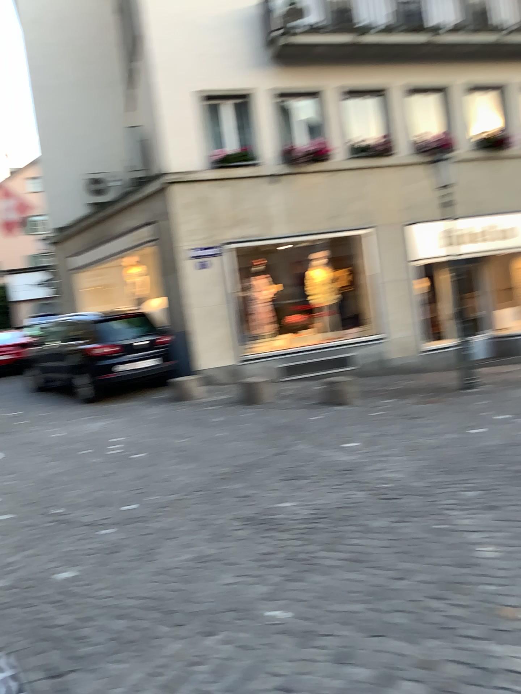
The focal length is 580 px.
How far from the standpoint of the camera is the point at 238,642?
2551mm

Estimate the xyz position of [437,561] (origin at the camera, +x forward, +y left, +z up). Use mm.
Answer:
(3168, -976, -1220)

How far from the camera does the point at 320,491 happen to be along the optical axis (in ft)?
14.9

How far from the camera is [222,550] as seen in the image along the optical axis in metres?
3.56

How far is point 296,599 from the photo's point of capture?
2881 mm

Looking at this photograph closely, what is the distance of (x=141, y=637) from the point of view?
2.67 meters

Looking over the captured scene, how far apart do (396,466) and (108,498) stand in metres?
2.45

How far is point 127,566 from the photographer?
3463 millimetres

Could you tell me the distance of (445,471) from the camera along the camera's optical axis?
185 inches

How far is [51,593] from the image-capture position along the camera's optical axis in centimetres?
323

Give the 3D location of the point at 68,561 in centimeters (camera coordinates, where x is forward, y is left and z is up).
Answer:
(365, 121, -141)

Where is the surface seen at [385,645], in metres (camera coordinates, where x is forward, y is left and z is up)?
(2.42, -0.53, -1.29)

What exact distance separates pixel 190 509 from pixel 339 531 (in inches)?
48.0

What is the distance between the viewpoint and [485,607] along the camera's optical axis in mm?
2656
